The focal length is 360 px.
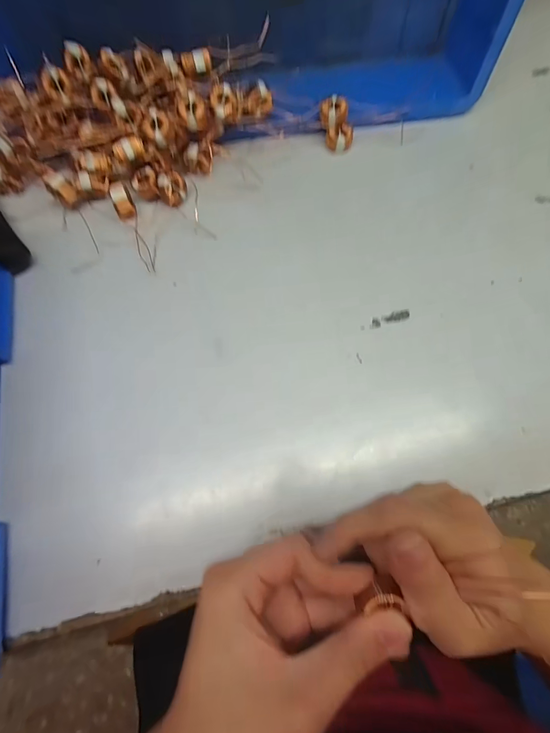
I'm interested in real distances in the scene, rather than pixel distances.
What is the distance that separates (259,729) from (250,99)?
0.415 m

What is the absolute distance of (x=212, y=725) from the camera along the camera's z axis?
14.1 cm

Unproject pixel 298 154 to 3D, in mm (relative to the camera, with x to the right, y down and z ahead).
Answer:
(22, -200, 337)

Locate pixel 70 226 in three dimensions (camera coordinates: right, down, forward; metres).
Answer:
(-0.183, -0.125, 0.319)

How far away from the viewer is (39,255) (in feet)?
1.004

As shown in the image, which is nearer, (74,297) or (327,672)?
(327,672)

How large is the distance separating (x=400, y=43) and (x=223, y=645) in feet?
1.629

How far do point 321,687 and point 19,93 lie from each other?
43.5 cm

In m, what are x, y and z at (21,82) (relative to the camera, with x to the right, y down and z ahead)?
(-0.205, -0.230, 0.289)

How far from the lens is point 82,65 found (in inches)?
11.52

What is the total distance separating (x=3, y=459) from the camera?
10.04 inches

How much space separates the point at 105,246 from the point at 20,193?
0.110 m

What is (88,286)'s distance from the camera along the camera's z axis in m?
0.297

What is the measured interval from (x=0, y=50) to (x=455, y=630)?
48.3 cm

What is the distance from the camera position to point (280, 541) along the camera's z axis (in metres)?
0.174

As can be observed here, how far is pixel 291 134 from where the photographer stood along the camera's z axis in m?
0.332

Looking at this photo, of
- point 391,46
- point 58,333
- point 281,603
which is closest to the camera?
point 281,603

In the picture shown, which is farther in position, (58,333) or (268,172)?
(268,172)

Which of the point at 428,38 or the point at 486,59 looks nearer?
the point at 486,59

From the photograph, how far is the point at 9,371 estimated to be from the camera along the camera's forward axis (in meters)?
0.275

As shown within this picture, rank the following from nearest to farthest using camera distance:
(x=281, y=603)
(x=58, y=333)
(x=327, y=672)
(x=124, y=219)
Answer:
(x=327, y=672) < (x=281, y=603) < (x=58, y=333) < (x=124, y=219)

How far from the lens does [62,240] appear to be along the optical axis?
1.027ft

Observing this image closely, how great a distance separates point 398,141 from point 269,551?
1.201 ft
